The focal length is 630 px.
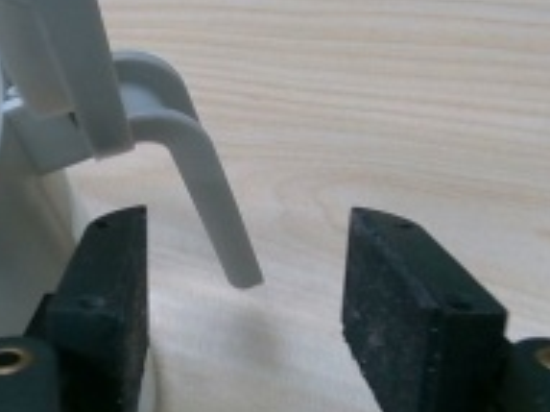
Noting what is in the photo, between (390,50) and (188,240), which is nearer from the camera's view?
(188,240)

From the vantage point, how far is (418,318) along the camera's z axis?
3.05 inches

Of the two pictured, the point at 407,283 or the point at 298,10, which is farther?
the point at 298,10

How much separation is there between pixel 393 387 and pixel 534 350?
19 mm

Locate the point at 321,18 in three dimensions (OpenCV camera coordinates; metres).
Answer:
(0.019, -0.081, 0.278)

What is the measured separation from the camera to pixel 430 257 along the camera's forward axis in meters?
0.088

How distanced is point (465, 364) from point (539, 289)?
0.400 feet

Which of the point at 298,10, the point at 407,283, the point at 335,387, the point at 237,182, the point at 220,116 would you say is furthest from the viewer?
the point at 298,10

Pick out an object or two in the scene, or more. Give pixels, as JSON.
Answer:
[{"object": "lever", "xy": [205, 182]}]

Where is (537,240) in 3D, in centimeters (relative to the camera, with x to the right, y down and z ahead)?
(7.7, 1.0, 19.6)

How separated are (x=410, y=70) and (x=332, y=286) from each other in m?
0.102

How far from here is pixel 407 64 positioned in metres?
0.253

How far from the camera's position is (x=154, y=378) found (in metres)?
0.178

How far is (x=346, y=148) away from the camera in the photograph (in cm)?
22.7

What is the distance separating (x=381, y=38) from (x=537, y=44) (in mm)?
57

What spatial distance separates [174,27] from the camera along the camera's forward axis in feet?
0.943

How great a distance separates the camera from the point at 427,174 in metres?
0.217

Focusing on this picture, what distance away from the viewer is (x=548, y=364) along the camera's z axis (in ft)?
0.239
